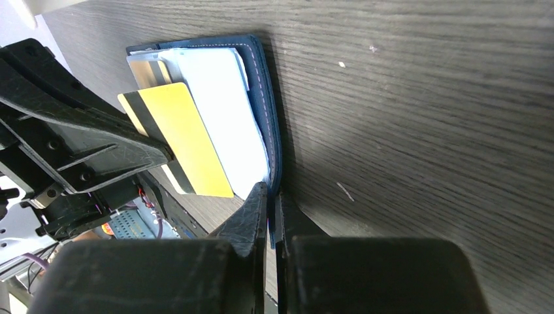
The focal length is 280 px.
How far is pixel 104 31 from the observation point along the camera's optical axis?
26.1 centimetres

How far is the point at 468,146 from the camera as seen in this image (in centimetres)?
7.2

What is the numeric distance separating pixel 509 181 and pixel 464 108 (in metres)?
0.021

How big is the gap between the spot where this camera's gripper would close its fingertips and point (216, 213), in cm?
13.3

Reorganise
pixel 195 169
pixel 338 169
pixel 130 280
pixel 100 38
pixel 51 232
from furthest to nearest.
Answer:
pixel 51 232 → pixel 100 38 → pixel 195 169 → pixel 338 169 → pixel 130 280

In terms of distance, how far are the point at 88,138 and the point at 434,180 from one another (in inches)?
8.11

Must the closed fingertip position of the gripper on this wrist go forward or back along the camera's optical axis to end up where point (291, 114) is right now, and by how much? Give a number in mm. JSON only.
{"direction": "back", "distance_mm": 32}

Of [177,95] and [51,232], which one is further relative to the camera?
[51,232]

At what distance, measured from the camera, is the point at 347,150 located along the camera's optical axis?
4.08 inches

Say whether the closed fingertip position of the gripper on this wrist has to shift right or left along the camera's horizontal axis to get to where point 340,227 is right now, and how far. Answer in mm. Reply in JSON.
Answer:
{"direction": "right", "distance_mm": 32}

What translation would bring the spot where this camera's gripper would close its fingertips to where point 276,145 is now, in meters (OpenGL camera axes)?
(0.002, 0.022, 0.024)

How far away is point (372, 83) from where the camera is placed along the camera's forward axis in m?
0.083

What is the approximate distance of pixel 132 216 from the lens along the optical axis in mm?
872

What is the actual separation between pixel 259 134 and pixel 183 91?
0.053 metres

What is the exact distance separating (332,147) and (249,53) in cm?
4.9

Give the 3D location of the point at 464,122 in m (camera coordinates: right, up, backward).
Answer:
(0.046, 0.009, -0.070)

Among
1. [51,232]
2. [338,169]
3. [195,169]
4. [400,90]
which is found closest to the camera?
[400,90]

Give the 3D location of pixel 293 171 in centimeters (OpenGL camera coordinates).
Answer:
(0.7, -0.6, -13.6)

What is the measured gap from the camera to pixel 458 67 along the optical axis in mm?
65

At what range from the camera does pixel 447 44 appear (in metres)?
0.065

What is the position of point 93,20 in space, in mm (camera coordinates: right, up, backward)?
(-182, 135, -274)

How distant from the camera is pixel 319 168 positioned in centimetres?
12.1

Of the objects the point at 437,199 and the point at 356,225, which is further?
the point at 356,225

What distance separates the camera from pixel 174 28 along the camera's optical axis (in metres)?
0.157

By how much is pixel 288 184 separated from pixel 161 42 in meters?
0.123

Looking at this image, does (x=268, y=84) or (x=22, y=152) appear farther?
(x=22, y=152)

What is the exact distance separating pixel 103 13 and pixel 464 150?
0.286 meters
